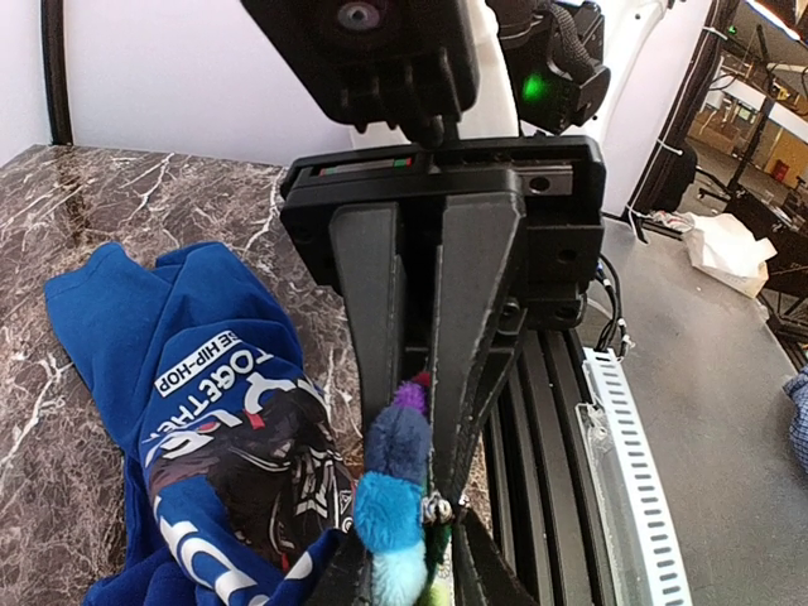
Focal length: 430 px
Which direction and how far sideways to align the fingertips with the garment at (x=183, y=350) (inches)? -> Left: 5.2 in
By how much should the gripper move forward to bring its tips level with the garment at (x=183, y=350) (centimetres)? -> Approximately 14.2 cm
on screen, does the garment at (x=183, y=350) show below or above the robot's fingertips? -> Above
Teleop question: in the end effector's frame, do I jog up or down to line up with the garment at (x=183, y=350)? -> Down
